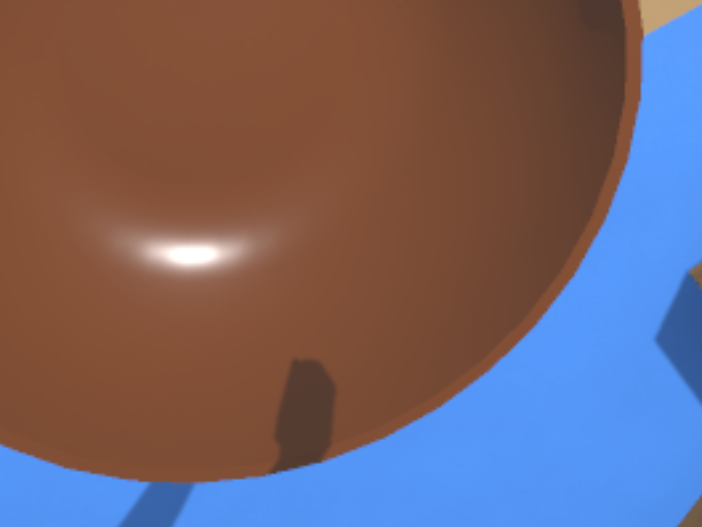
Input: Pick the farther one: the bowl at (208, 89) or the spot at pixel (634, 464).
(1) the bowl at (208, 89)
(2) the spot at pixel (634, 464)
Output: (2) the spot at pixel (634, 464)
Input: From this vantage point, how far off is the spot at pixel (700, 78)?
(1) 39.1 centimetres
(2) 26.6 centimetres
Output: (2) 26.6 centimetres
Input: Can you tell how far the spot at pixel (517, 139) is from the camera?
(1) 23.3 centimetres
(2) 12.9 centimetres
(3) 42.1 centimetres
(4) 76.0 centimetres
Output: (1) 23.3 centimetres
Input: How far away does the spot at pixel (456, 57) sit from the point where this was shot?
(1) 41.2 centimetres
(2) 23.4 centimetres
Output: (2) 23.4 centimetres
